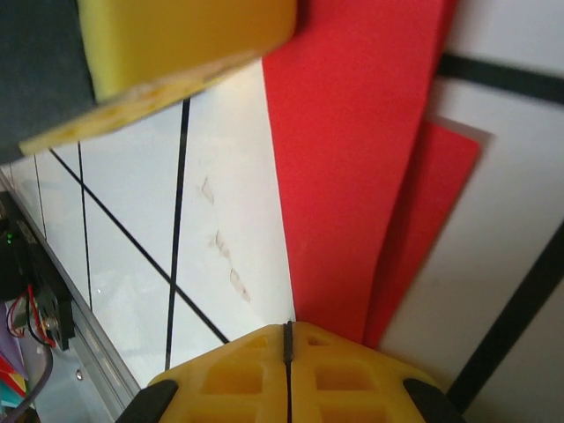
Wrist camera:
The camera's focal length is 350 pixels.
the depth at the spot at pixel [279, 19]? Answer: 6.6 centimetres
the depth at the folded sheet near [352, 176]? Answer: 7.3 centimetres
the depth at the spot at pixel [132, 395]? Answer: 21.9 centimetres
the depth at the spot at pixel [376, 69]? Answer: 6.3 centimetres
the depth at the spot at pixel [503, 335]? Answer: 5.9 centimetres
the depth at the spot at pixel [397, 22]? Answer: 5.8 centimetres
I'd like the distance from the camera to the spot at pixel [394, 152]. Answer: 6.5 centimetres
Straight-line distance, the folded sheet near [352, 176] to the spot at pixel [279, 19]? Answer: 3.4 centimetres
